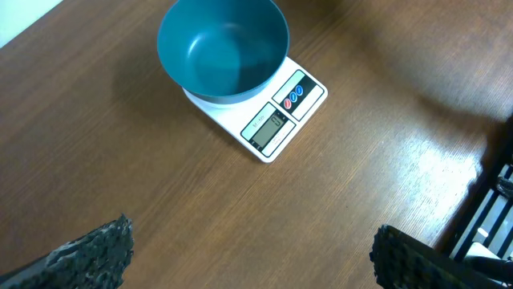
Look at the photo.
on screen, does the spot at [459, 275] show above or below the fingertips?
Below
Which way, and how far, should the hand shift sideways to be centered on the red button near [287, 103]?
Right by 4.6 cm
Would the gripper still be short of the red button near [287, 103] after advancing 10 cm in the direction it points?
Yes
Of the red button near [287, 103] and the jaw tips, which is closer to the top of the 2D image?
The red button near [287, 103]
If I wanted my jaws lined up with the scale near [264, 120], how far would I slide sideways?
Right by 1.2 cm
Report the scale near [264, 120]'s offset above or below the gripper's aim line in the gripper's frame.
Down by 6.6 cm
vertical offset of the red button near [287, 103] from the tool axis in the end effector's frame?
Down by 4.6 cm
